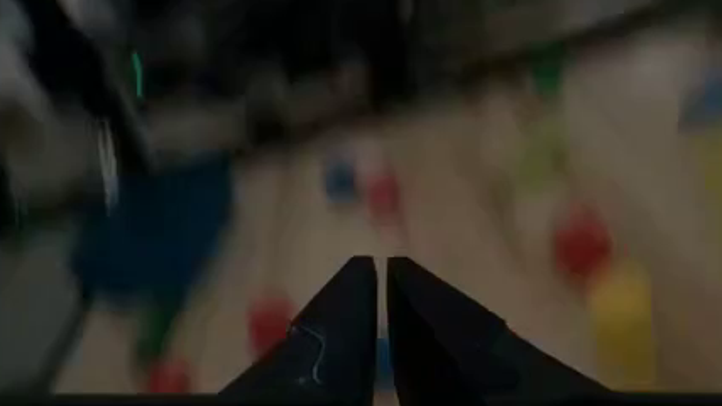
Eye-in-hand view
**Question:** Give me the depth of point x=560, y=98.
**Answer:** Roughly 59.9cm.

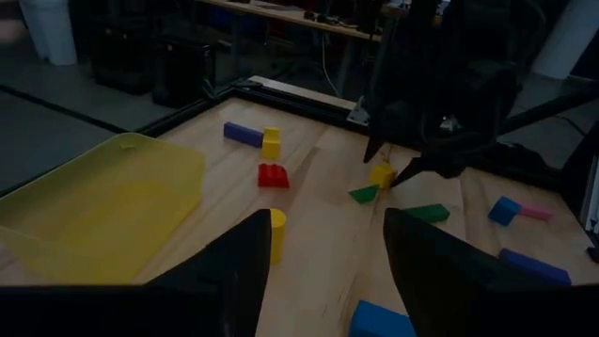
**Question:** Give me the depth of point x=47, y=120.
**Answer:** Roughly 206.1cm.

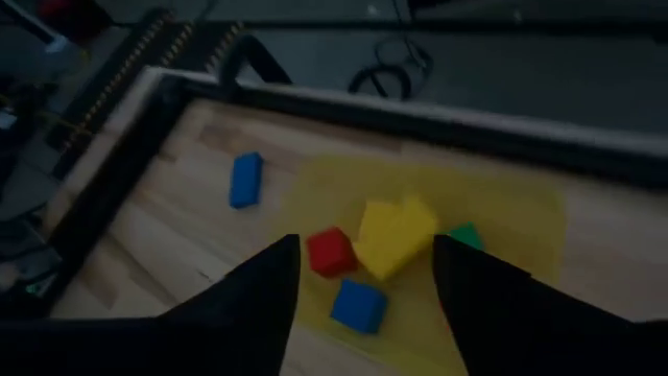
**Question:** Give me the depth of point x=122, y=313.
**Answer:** Roughly 37.9cm.

